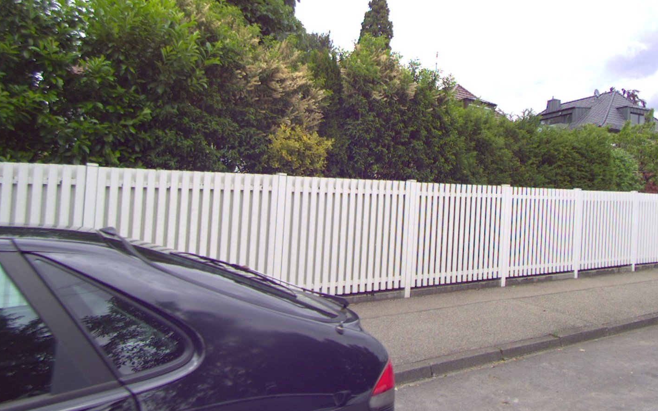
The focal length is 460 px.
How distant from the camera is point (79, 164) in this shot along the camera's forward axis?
14.8 feet

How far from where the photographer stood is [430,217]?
22.9ft

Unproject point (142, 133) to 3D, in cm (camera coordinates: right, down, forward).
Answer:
(-210, -77, 504)

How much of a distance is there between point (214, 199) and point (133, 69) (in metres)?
1.65

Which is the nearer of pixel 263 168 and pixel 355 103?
pixel 263 168

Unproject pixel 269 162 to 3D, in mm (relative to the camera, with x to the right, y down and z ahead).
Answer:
(-762, -522, 5759)

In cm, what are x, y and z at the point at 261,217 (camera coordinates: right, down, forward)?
(-83, 14, 557)

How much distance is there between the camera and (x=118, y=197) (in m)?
4.68

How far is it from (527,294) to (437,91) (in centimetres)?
335

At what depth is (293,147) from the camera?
19.3ft

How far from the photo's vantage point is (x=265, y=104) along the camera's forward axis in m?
5.85

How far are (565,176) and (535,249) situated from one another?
95.1 inches

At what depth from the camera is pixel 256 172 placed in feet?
18.2

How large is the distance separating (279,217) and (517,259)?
4.76 metres

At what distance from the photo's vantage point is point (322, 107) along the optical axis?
629 cm

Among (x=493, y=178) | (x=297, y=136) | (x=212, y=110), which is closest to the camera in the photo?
(x=212, y=110)

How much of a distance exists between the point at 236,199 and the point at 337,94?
2.21m

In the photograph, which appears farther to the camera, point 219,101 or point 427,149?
point 427,149

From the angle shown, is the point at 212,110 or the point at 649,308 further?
the point at 649,308

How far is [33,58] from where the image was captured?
15.1ft

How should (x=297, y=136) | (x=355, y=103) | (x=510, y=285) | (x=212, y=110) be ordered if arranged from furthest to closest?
(x=510, y=285) > (x=355, y=103) > (x=297, y=136) > (x=212, y=110)

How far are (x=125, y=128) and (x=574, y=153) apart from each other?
9109 millimetres

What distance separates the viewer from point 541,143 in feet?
30.7
